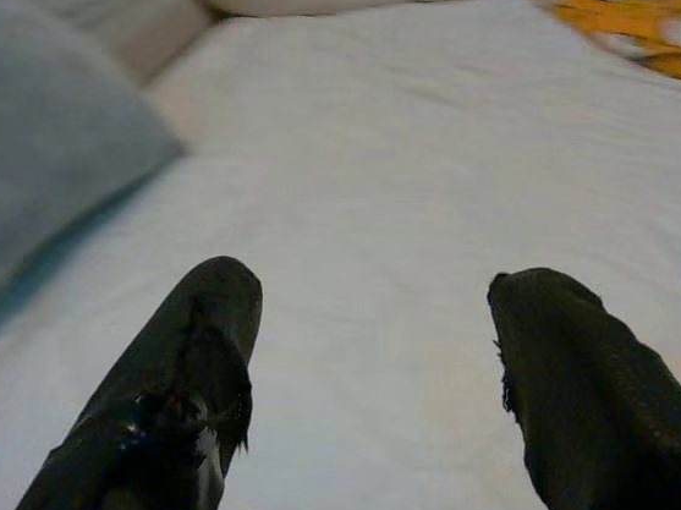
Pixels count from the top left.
Is the spot at pixel x=675, y=83 at a shallower depth than the spot at pixel x=373, y=396?
Options: No | Yes
Answer: No
The spot at pixel x=252, y=162 is less than 1000mm from camera, true?
Options: Yes | No
Answer: Yes
How far back from the lens is the spot at pixel x=604, y=251?
Options: 171mm | 379mm | 254mm | 115mm
Answer: 379mm
How far from the camera would you say the spot at pixel x=510, y=4 is?
Options: 927mm | 3914mm | 451mm | 1904mm
Answer: 927mm
Tell me the distance from the viewpoint to the spot at pixel x=105, y=243.
Options: 743mm | 427mm
Answer: 427mm
Next, the distance between the spot at pixel x=105, y=243 and the spot at pixel x=604, y=251.
Options: 224mm | 406mm
Answer: 406mm
Tell me the distance from the viewpoint to the spot at pixel x=489, y=47.
Options: 788mm | 455mm
Answer: 788mm
